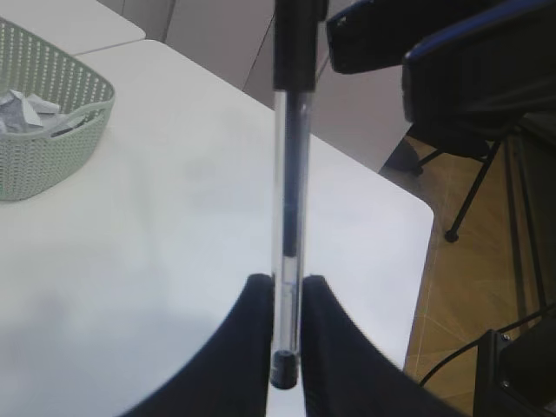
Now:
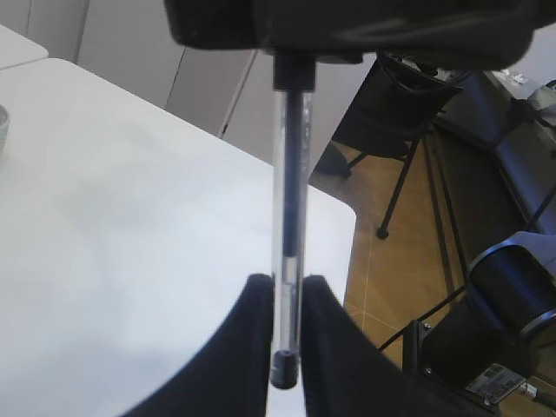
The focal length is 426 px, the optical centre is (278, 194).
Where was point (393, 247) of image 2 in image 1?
[461, 251]
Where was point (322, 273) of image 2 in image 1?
[397, 270]
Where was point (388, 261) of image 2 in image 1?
[455, 266]
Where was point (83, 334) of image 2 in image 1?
[170, 301]
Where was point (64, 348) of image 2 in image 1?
[154, 313]
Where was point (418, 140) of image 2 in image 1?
[500, 141]
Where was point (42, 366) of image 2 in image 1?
[134, 326]
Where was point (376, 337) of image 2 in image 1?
[437, 344]
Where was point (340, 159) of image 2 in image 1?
[412, 155]
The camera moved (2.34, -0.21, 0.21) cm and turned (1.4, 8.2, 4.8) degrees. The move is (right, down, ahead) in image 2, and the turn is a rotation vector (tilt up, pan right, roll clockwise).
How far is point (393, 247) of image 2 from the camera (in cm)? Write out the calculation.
In image 1: (461, 251)
Lens distortion: small
With the camera's turn undone = (461, 251) rotated by (-1.4, -8.2, -4.8) degrees = (397, 246)
Disparity in x = 397 - 393 = 4 px, too small to triangulate
Depth ≈ 231.7 cm
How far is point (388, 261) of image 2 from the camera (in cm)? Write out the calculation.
In image 1: (455, 266)
Lens distortion: small
With the camera's turn undone = (455, 266) rotated by (-1.4, -8.2, -4.8) degrees = (393, 261)
Disparity in x = 393 - 388 = 5 px, too small to triangulate
Depth ≈ 218.2 cm
